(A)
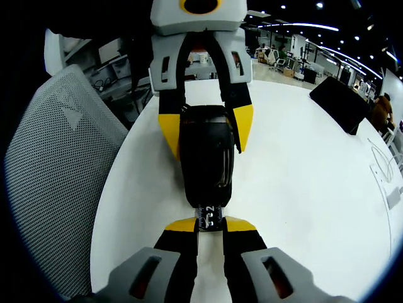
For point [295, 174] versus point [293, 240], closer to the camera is point [293, 240].
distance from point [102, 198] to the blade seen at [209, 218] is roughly 15.7 centimeters
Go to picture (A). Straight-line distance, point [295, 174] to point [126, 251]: 23.8 centimeters.
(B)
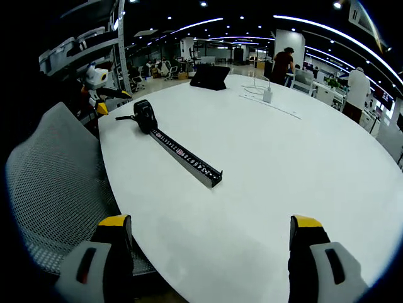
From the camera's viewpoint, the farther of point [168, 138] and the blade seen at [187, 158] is point [168, 138].
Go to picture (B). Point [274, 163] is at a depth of 25.3 centimeters.
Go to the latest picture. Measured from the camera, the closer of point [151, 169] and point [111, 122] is point [151, 169].
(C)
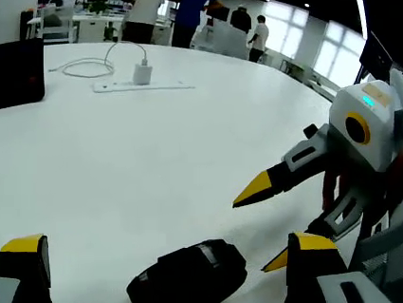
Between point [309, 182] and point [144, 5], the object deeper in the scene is point [144, 5].
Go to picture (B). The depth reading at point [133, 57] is 408.3 centimeters.
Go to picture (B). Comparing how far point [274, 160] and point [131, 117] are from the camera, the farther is point [131, 117].
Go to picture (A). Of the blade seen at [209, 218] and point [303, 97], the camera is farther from point [303, 97].
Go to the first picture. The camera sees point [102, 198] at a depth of 14.3 centimeters.
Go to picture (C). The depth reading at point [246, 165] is 34.7 centimeters.
